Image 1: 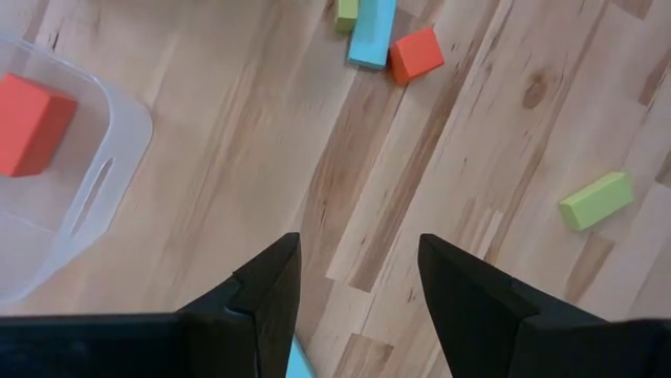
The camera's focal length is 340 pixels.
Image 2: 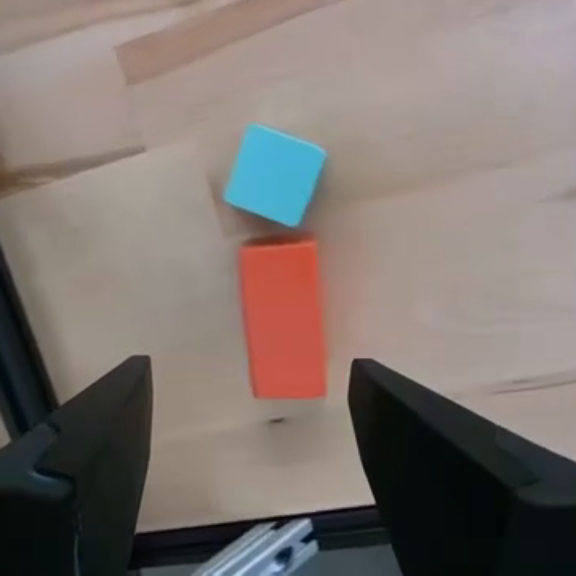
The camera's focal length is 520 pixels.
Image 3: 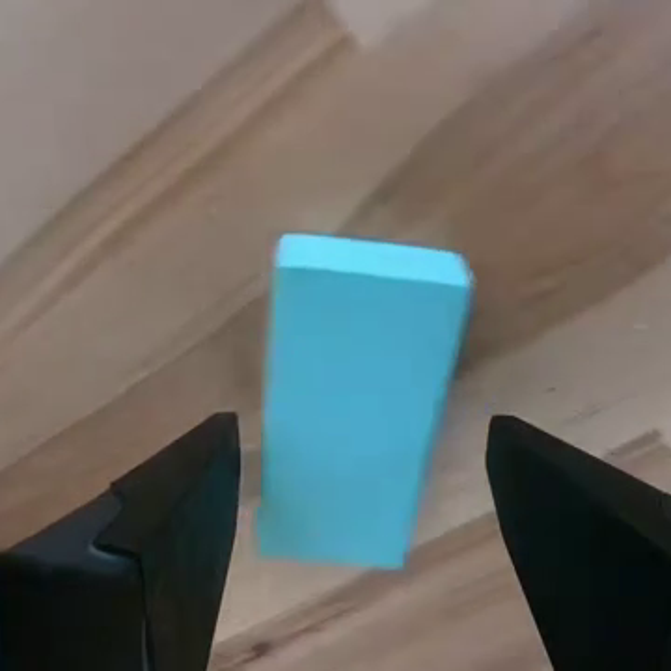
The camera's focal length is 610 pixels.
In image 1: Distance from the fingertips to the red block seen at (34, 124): twenty-four centimetres.
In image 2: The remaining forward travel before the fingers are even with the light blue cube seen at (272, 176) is nine centimetres.
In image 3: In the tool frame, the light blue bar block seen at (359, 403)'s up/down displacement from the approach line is one centimetre up.
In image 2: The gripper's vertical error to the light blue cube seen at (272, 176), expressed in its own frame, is three centimetres up.
